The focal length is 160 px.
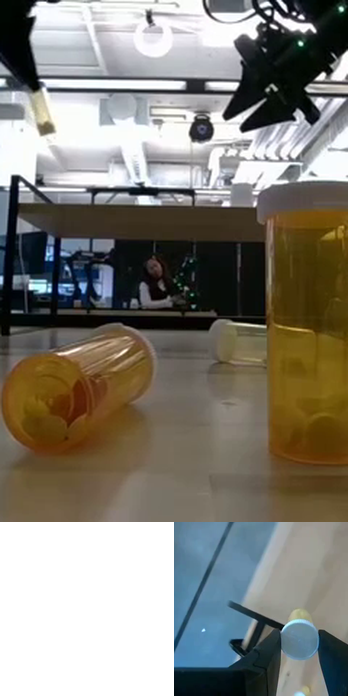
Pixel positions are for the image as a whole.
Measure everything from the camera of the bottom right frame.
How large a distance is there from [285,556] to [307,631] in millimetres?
225

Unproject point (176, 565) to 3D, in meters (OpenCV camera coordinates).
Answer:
(-0.927, -0.484, 1.927)

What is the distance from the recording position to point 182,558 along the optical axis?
191.1 cm

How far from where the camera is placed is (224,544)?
1723 mm

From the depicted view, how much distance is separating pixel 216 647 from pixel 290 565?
1376 millimetres

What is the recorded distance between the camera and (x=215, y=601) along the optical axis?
162.0 centimetres

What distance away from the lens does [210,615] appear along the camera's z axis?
1.619m

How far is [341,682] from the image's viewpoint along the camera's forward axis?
66 millimetres

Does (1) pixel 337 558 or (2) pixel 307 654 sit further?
(1) pixel 337 558

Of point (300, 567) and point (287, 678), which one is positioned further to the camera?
point (287, 678)

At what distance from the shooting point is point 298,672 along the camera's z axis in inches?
14.71

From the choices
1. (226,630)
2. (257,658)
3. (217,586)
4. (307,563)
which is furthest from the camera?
(217,586)

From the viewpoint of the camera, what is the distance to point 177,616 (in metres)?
1.767

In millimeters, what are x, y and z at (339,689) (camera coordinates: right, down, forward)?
(36, 37, 67)

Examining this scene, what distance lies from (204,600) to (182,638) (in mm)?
444

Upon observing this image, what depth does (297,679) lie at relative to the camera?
37.1 centimetres

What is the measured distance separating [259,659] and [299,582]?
8.79 inches
